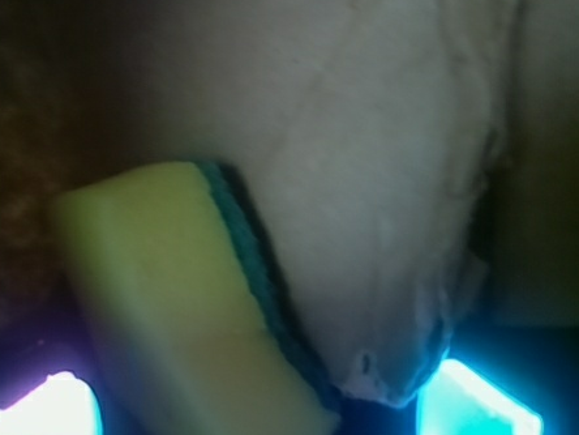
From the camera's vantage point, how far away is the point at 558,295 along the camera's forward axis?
7.9 centimetres

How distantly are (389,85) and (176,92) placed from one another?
4.3cm

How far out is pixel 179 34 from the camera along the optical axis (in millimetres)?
86

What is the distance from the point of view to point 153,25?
86mm

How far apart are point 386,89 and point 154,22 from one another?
0.049m

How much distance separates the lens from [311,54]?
0.272 ft

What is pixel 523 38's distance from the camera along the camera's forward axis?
0.223 ft

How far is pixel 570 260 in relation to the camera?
0.251 ft

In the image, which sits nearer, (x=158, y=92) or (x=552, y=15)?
(x=552, y=15)

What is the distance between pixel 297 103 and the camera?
8.6 cm

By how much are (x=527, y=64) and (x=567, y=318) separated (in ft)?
0.147

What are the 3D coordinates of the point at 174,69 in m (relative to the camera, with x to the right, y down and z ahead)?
(-0.024, -0.031, 0.088)

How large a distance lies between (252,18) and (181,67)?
0.058 ft

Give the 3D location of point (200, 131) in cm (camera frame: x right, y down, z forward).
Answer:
(-1.9, -1.8, 9.0)

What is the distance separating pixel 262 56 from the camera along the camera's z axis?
8.5 cm
